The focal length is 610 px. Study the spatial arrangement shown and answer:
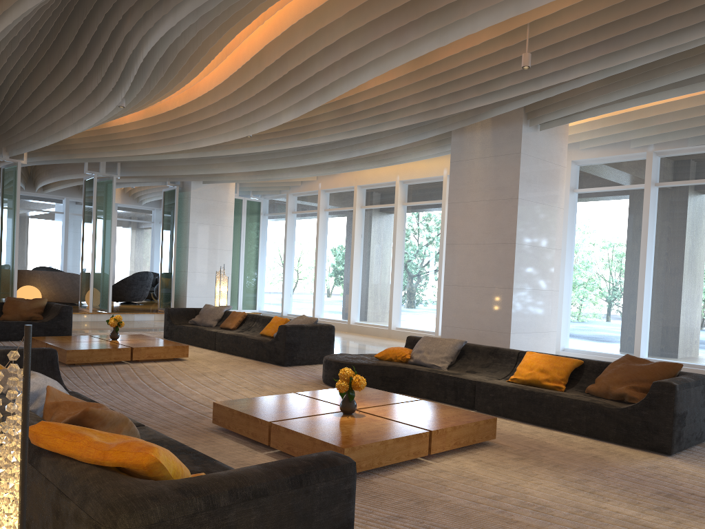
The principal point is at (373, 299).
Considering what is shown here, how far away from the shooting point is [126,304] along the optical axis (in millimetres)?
17914

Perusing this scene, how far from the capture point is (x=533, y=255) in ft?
28.8

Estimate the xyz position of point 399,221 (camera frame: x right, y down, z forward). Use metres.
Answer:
(0.58, -1.74, 13.57)

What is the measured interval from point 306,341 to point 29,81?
20.3ft

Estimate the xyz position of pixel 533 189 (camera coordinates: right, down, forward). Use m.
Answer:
(2.28, -1.57, 8.70)

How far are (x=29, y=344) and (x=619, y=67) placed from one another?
647 centimetres

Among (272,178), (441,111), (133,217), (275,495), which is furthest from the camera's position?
(133,217)

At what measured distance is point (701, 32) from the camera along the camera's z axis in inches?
208

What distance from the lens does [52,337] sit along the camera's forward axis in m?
8.71

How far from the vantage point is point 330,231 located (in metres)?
15.5

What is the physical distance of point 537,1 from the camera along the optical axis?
4.86m

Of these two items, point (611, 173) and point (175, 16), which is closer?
point (175, 16)

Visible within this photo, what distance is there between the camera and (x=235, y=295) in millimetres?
16914

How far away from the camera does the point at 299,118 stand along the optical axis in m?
9.98

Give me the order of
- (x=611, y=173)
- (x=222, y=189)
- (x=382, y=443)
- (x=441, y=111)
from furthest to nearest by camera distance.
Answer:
(x=222, y=189), (x=611, y=173), (x=441, y=111), (x=382, y=443)

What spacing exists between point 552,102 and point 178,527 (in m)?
7.48

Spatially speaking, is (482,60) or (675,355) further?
(675,355)

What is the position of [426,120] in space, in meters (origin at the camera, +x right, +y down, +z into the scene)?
(0.73, -2.47, 8.41)

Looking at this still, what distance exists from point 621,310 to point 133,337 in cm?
778

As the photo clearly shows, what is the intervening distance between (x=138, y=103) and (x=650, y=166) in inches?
316

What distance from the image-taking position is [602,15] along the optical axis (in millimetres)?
5700

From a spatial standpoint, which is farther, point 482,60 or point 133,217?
point 133,217

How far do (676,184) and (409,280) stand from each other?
19.0 ft
